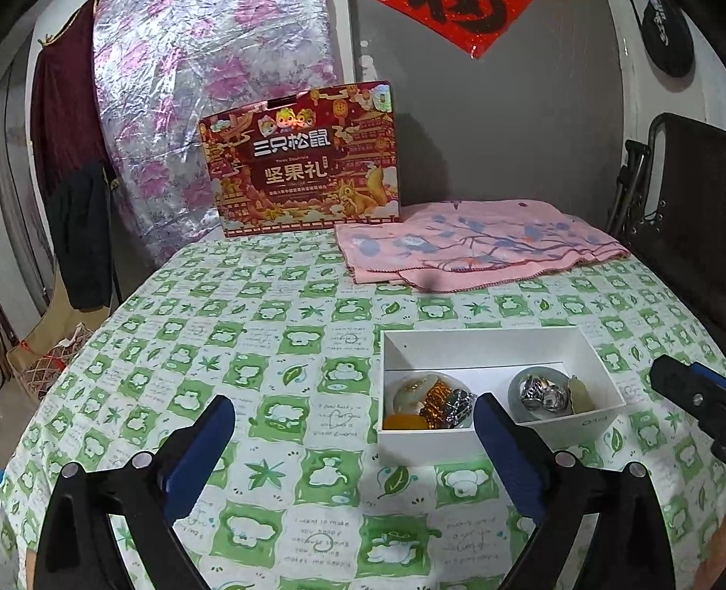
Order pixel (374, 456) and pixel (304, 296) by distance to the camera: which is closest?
pixel (374, 456)

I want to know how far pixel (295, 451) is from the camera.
about 18.9 cm

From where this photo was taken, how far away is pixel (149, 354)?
about 28.4 cm

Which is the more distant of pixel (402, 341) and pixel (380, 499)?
pixel (402, 341)

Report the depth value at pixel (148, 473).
about 5.3 cm

